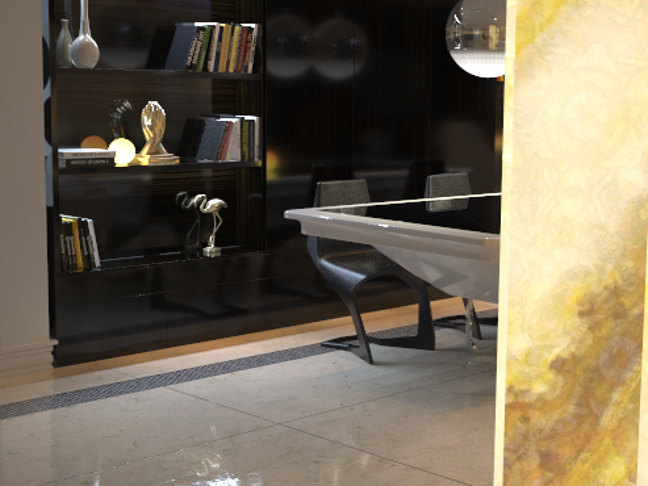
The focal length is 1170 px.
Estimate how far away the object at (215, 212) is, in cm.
621.9
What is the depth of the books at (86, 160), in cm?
557.7
